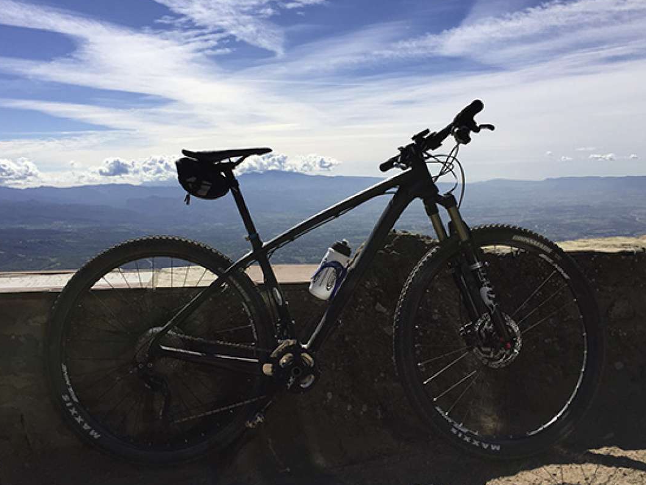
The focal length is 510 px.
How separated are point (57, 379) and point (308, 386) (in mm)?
1542

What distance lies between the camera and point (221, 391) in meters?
3.59

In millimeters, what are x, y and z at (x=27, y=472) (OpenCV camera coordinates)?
(-1944, 1510, 3290)

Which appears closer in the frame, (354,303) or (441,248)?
(441,248)

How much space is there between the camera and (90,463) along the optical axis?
3.35 meters

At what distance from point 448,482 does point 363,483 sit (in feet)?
1.71

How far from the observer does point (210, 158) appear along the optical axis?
300cm

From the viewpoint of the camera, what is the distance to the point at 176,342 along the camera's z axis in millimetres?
3196

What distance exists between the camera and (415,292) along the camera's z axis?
3.06 metres

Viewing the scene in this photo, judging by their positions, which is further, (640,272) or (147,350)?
(640,272)

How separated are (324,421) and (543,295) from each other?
1960 mm

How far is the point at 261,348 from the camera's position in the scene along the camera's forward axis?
10.4ft

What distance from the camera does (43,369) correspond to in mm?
3196

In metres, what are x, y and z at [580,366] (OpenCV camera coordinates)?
(1.97, 0.95, 3.88)

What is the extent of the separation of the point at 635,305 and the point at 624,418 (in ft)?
3.09

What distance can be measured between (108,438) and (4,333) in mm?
1029

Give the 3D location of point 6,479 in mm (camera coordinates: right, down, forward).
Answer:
(-2061, 1539, 3257)

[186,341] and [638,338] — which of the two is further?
[638,338]

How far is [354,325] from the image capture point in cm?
375

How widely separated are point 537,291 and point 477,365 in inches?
29.5

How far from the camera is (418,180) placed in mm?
3098
